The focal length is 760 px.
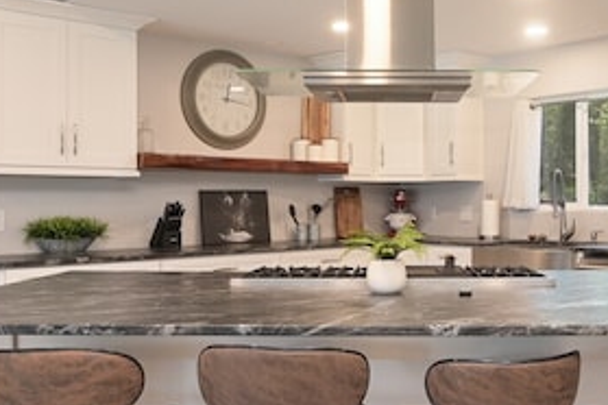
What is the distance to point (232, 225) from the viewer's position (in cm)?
611

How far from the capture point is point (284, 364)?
1963 mm

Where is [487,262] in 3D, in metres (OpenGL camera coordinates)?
(1.39, -0.45, -5.62)

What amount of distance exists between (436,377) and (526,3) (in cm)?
331

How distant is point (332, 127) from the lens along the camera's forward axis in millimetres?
6519

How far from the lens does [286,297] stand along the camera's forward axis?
268 centimetres

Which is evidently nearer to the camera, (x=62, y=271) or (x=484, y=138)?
(x=62, y=271)

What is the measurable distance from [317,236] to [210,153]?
1162mm

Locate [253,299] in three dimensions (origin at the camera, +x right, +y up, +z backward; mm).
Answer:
(-161, -326, -2606)

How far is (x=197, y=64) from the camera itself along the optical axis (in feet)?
19.7

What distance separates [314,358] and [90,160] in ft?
11.2

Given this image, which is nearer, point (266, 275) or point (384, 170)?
point (266, 275)

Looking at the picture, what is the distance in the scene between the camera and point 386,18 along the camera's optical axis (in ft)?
9.74

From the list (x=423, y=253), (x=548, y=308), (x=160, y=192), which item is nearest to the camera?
(x=548, y=308)

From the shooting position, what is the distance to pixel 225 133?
619 cm

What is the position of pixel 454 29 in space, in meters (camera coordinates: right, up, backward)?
(1.09, 1.25, -5.38)

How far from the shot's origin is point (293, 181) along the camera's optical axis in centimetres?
652

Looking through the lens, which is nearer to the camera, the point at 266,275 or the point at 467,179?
the point at 266,275

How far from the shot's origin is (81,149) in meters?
4.97

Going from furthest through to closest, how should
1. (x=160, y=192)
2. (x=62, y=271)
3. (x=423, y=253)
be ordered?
(x=160, y=192) → (x=62, y=271) → (x=423, y=253)

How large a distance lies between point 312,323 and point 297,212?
4419mm

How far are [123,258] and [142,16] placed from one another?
5.21ft

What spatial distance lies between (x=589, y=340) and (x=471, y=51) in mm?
4032
